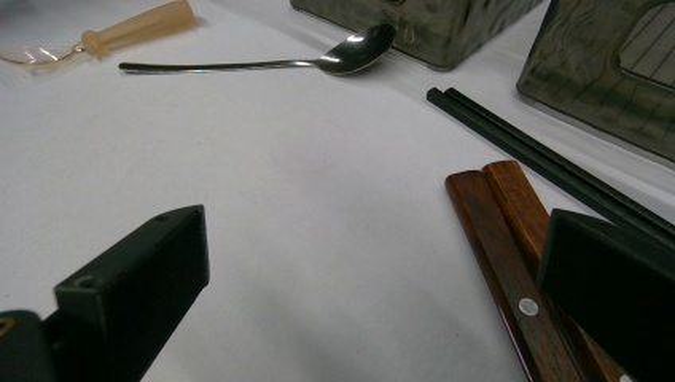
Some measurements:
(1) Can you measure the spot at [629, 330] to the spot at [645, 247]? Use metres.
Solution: 0.016 meters
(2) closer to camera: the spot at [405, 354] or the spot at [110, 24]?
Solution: the spot at [405, 354]
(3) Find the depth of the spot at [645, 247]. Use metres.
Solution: 0.067 meters
